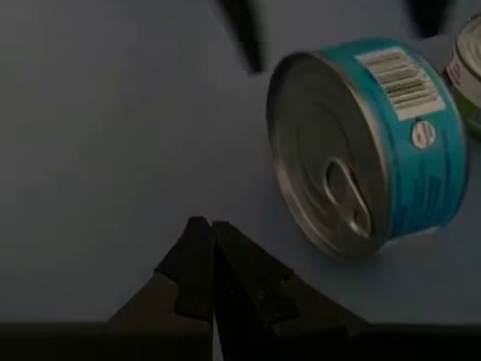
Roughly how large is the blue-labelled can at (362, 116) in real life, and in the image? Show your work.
Actual size ≈ 7.1 cm
Endpoints: (347, 43), (388, 241)
Size in pixels = √((388 - 347)² + (241 - 43)²) = 202 px
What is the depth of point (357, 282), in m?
0.177
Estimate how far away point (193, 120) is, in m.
0.242
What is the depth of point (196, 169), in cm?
22.1
